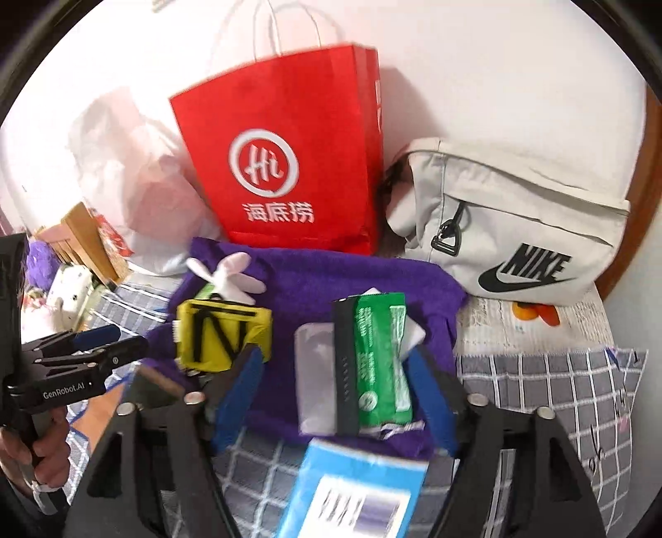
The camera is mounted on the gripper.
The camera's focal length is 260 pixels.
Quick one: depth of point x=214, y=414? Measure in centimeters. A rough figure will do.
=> ~7 cm
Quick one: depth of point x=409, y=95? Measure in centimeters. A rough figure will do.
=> ~26 cm
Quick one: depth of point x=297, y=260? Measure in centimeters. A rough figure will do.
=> ~33 cm
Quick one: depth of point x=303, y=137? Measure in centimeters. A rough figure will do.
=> ~22 cm
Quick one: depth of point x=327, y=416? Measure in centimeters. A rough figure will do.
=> ~19 cm
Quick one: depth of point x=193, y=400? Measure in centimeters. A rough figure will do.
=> ~7 cm
